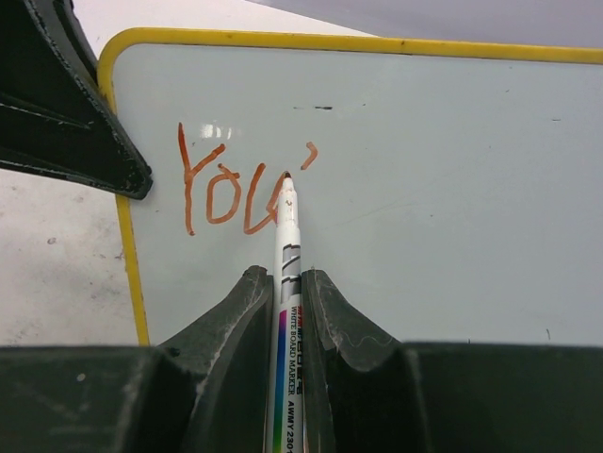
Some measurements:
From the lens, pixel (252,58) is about 6.5 in away.
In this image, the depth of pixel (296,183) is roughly 7.4 in.
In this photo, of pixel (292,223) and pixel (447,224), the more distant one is pixel (447,224).
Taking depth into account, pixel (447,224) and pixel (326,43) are 3.9 in apart.
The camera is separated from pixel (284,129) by 7.0 in.
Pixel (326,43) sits 6.5 in from the camera.
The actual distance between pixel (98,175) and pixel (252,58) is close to 3.3 in.
